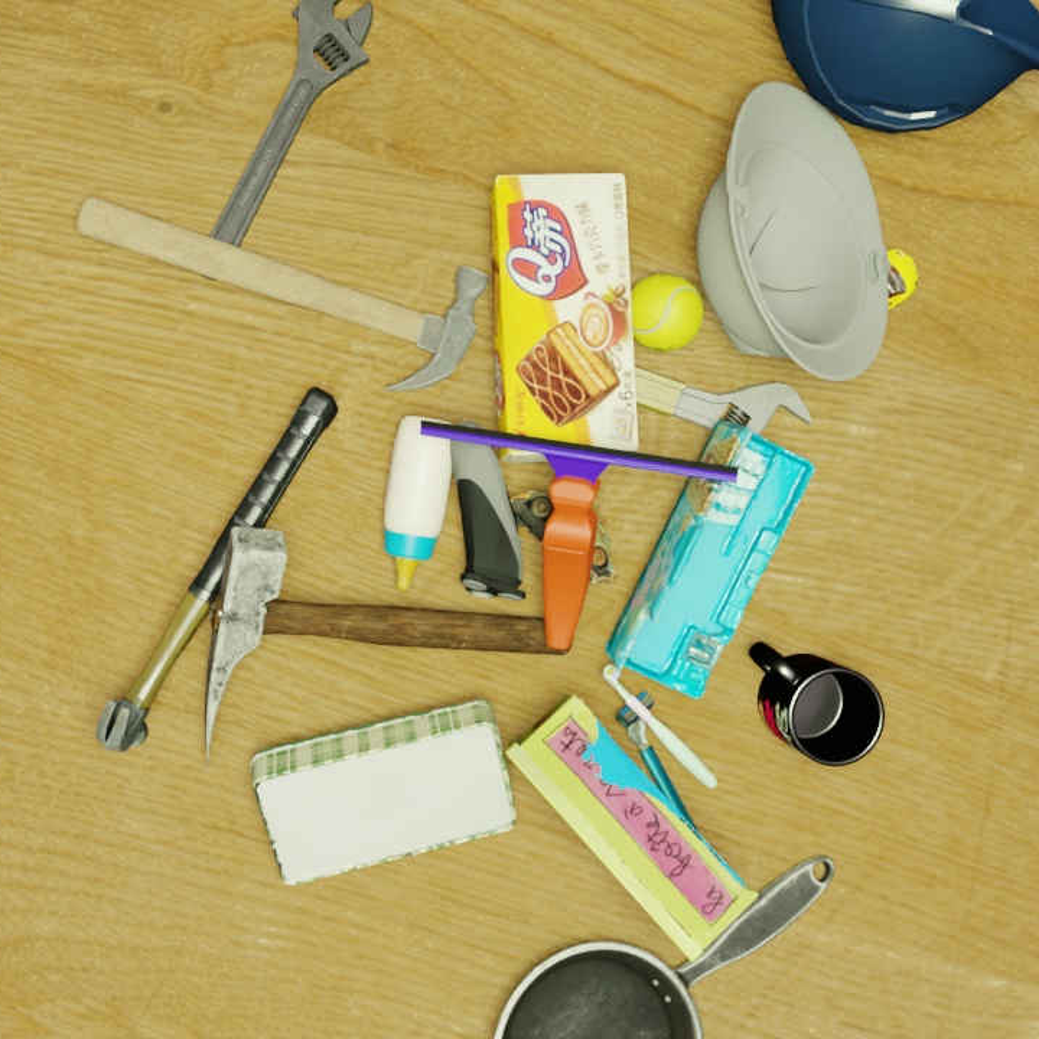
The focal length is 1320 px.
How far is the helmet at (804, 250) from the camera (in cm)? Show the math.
Edges: (797, 87), (797, 365)
True size across the view ≈ 23.3 cm
Size in pixels = 365 − 87 = 278 px
Distance = focal length × true size / size in pixels = 1320 × 23.3 / 278 = 110.6 cm
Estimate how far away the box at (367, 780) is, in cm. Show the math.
Edges: (264, 822), (504, 762)
True size across the view ≈ 20.6 cm
Size in pixels = √((504 − 264)² + (822 − 762)²) = 247 px
Distance = focal length × true size / size in pixels = 1320 × 20.6 / 247 = 110.1 cm
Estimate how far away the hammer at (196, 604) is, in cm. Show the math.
Edges: (322, 388), (109, 748)
True size across the view ≈ 33.8 cm
Size in pixels = √((322 − 109)² + (748 − 388)²) = 418 px
Distance = focal length × true size / size in pixels = 1320 × 33.8 / 418 = 106.7 cm
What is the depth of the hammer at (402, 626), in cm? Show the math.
Edges: (205, 719), (542, 619)
True size across the view ≈ 29.2 cm
Size in pixels = √((542 − 205)² + (719 − 619)²) = 352 px
Distance = focal length × true size / size in pixels = 1320 × 29.2 / 352 = 109.5 cm
